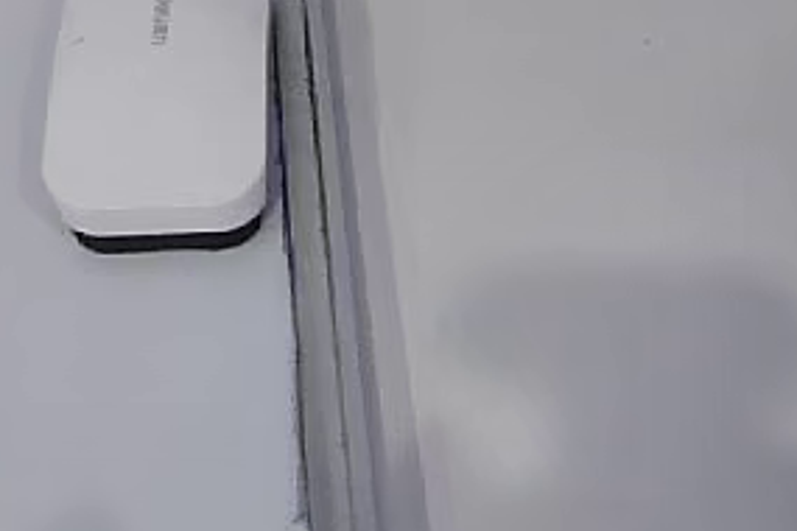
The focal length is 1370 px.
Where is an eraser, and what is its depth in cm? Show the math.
Position in the image: (163, 76)
Edges: (52, 74), (270, 76)
Apparent size = sqrt((270 - 52)^2 + (76 - 74)^2) = 218 px
Real size: about 6.2 cm
Distance = focal length * real size / apparent size = 1370 * 6.2 / 218 = 39.0 cm
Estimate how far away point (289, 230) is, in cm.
39.7
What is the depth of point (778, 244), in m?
0.405
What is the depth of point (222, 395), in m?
0.364
